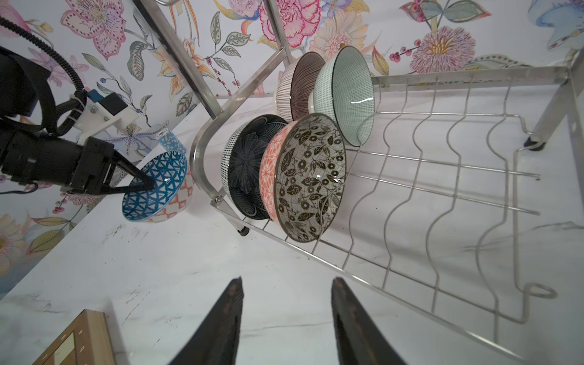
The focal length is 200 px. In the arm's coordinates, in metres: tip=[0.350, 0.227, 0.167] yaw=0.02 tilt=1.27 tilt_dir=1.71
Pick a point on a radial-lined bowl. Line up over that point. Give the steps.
Radial-lined bowl: at (298, 85)
Going straight down, the gripper lands at: (336, 340)
Error right in the image ≈ 0.016 m, ignoring height (the point only appears left of the landing spot because of the viewpoint)
Error up in the image ≈ 0.225 m
Image right, in the arm's axes = (cos(yaw), sin(yaw)) = (cos(0.02), sin(0.02)) = (1.000, 0.020)
Image up, in the arm's axes = (-sin(yaw), cos(yaw)) = (-0.020, 1.000)
Move = error right × image right + error up × image up = 0.016 × (1.000, 0.020) + 0.225 × (-0.020, 1.000) = (0.011, 0.225) m
New position = tip + move = (0.350, 0.227) + (0.011, 0.225) = (0.361, 0.452) m
Length of the move = √(0.011² + 0.225²) = 0.225 m
Lined up to begin with (within 0.02 m)? 0.225 ≥ 0.02, so no
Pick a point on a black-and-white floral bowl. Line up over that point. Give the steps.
Black-and-white floral bowl: at (309, 176)
Going straight down, the gripper lands at: (336, 340)
Error right in the image ≈ 0.005 m, ignoring height (the point only appears left of the landing spot because of the viewpoint)
Error up in the image ≈ 0.144 m
Image right, in the arm's axes = (cos(yaw), sin(yaw)) = (cos(0.02), sin(0.02)) = (1.000, 0.020)
Image up, in the arm's axes = (-sin(yaw), cos(yaw)) = (-0.020, 1.000)
Move = error right × image right + error up × image up = 0.005 × (1.000, 0.020) + 0.144 × (-0.020, 1.000) = (0.002, 0.144) m
New position = tip + move = (0.350, 0.227) + (0.002, 0.144) = (0.352, 0.371) m
Length of the move = √(0.002² + 0.144²) = 0.144 m
Lined up to begin with (within 0.02 m)? 0.144 ≥ 0.02, so no
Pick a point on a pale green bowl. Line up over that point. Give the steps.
Pale green bowl: at (347, 94)
Going straight down, the gripper lands at: (336, 340)
Error right in the image ≈ 0.078 m
Error up in the image ≈ 0.249 m
Image right, in the arm's axes = (cos(yaw), sin(yaw)) = (cos(0.02), sin(0.02)) = (1.000, 0.020)
Image up, in the arm's axes = (-sin(yaw), cos(yaw)) = (-0.020, 1.000)
Move = error right × image right + error up × image up = 0.078 × (1.000, 0.020) + 0.249 × (-0.020, 1.000) = (0.073, 0.251) m
New position = tip + move = (0.350, 0.227) + (0.073, 0.251) = (0.423, 0.478) m
Length of the move = √(0.073² + 0.251²) = 0.261 m
Lined up to begin with (within 0.02 m)? 0.261 ≥ 0.02, so no
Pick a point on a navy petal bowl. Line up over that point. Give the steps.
Navy petal bowl: at (246, 167)
Going straight down, the gripper lands at: (336, 340)
Error right in the image ≈ -0.073 m
Error up in the image ≈ 0.163 m
Image right, in the arm's axes = (cos(yaw), sin(yaw)) = (cos(0.02), sin(0.02)) = (1.000, 0.020)
Image up, in the arm's axes = (-sin(yaw), cos(yaw)) = (-0.020, 1.000)
Move = error right × image right + error up × image up = -0.073 × (1.000, 0.020) + 0.163 × (-0.020, 1.000) = (-0.076, 0.162) m
New position = tip + move = (0.350, 0.227) + (-0.076, 0.162) = (0.274, 0.389) m
Length of the move = √((-0.076)² + 0.162²) = 0.179 m
Lined up to begin with (within 0.02 m)? 0.179 ≥ 0.02, so no
